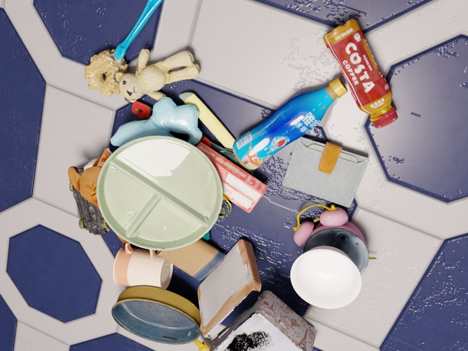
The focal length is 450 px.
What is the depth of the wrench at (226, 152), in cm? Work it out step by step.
Opposite edges: (132, 105), (254, 170)
Real size across the line of sight ≈ 26.7 cm
Apparent size = √((254 - 132)² + (170 - 105)²) = 138 px
Depth = focal length × real size / apparent size = 450 × 26.7 / 138 = 87.1 cm
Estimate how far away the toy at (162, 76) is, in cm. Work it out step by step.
Opposite edges: (120, 93), (189, 50)
Real size across the line of sight ≈ 14.7 cm
Apparent size = √((189 - 120)² + (93 - 50)²) = 81 px
Depth = focal length × real size / apparent size = 450 × 14.7 / 81 = 81.7 cm
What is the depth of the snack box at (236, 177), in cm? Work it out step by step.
Opposite edges: (196, 146), (264, 192)
Real size across the line of sight ≈ 15.7 cm
Apparent size = √((264 - 196)² + (192 - 146)²) = 82 px
Depth = focal length × real size / apparent size = 450 × 15.7 / 82 = 86.2 cm
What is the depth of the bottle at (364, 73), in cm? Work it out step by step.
Opposite edges: (337, 26), (387, 125)
Real size across the line of sight ≈ 17.7 cm
Apparent size = √((387 - 337)² + (125 - 26)²) = 111 px
Depth = focal length × real size / apparent size = 450 × 17.7 / 111 = 71.8 cm
